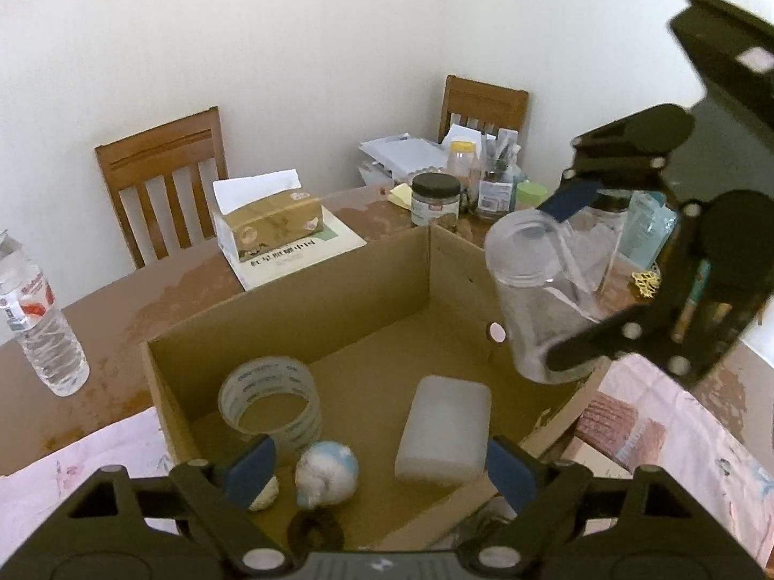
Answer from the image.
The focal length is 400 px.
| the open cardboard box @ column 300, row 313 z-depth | 34.5 cm. |
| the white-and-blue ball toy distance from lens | 26.2 cm. |
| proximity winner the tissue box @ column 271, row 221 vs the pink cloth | The pink cloth. |
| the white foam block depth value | 29.1 cm. |
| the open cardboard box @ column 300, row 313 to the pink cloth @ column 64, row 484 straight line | 28.7 cm. |
